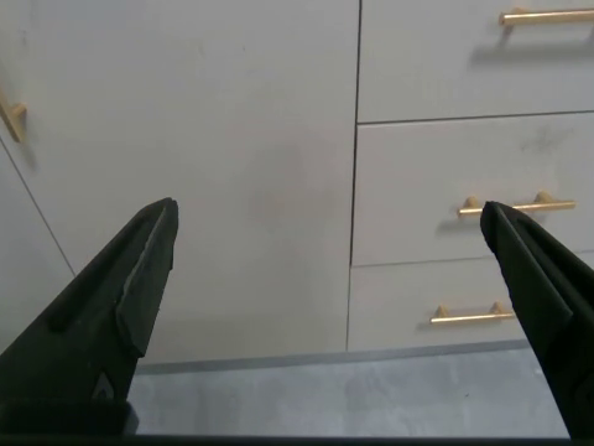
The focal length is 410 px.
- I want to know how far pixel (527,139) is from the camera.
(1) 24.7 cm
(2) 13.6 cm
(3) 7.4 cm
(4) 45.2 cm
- (4)
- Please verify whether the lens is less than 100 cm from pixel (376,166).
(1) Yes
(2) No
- (1)
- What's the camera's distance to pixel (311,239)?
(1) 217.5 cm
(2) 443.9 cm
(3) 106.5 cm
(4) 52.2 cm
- (4)
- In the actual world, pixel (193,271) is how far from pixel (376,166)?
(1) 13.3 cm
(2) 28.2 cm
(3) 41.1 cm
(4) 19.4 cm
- (2)
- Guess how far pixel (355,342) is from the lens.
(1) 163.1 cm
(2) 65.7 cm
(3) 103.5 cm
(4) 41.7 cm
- (2)
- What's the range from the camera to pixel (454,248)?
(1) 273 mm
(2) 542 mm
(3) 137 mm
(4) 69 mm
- (2)
